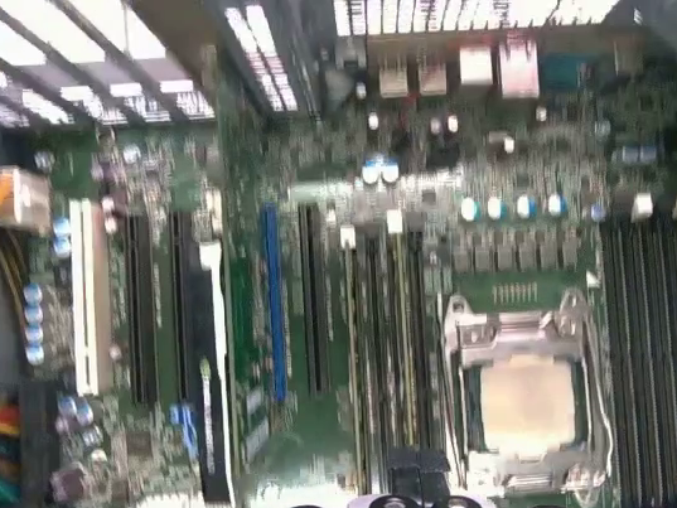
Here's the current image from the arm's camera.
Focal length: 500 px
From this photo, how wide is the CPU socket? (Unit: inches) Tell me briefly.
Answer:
Just about 3.0 inches.
